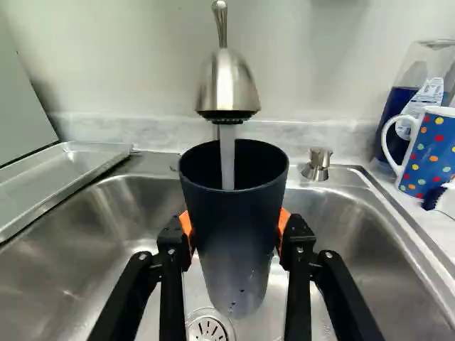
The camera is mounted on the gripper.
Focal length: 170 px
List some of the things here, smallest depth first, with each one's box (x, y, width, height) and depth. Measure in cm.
- metal faucet: [196, 0, 65, 124], 11.6 cm
- stainless steel sink: [0, 158, 455, 183], 28.1 cm
- metal sink drain: [186, 308, 49, 33], 32.2 cm
- metal faucet: [301, 147, 32, 34], 34.8 cm

